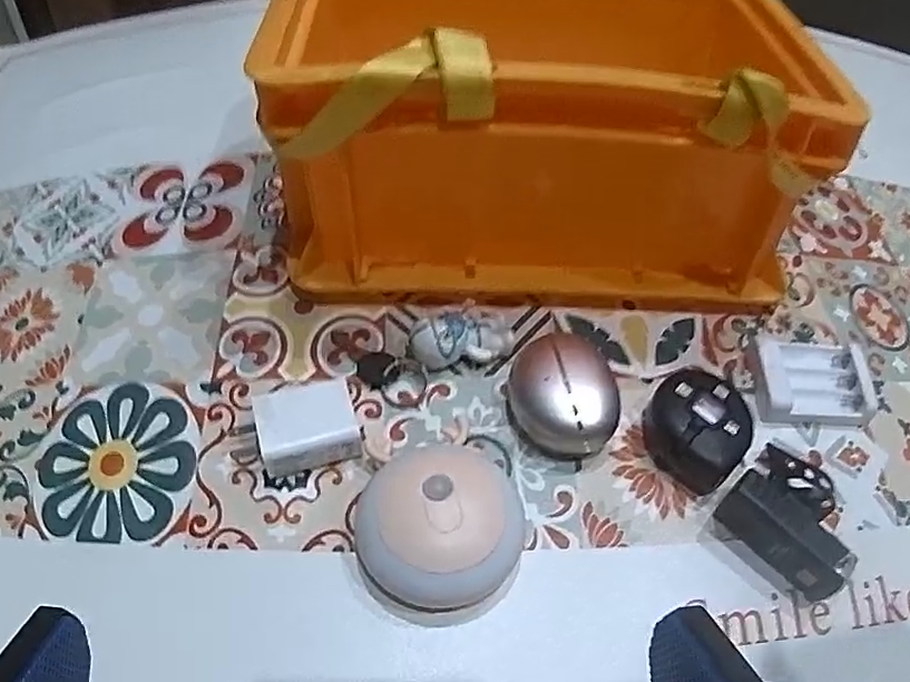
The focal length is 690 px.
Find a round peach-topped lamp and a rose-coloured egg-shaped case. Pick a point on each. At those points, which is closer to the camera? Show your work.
Round peach-topped lamp: at (440, 543), depth ≈ 27.1 cm
Rose-coloured egg-shaped case: at (565, 398), depth ≈ 30.5 cm
Comparison: 27.1 < 30.5
Closer to the camera: round peach-topped lamp
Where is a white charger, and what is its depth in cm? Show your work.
Pixel: (306, 426)
Opposite edges: (256, 443), (354, 414)
Span in pixels = √((354 - 256)² + (443 - 414)²) = 102 px
Real span ≈ 4.7 cm
Distance from the camera = focal length · real span / span in pixels = 690 · 4.7 / 102 = 31.8 cm
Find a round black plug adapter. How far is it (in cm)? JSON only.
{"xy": [698, 426], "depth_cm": 29.4}
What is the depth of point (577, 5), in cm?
36.8
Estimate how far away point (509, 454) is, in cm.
32.4
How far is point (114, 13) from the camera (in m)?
1.085
